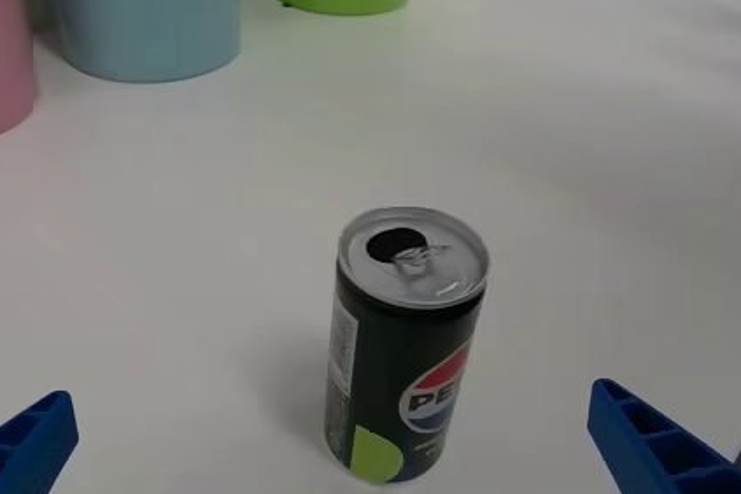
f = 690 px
How much is the width of the can?
Answer:
50 millimetres.
Could you tell me how long the can is in the real world?
Answer:
110 millimetres.
Give the depth of the can relative to the camera.
Answer:
234 millimetres.
